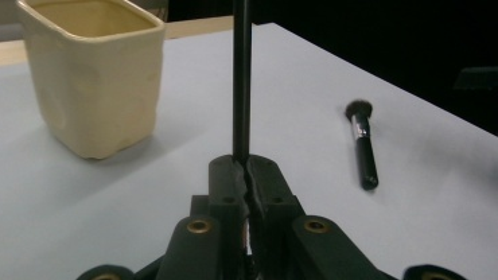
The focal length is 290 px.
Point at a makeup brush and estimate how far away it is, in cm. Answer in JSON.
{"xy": [362, 143], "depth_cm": 34.1}
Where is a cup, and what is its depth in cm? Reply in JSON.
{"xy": [94, 74], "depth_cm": 19.0}
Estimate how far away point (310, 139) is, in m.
0.35
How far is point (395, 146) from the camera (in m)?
0.38
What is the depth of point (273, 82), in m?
0.44
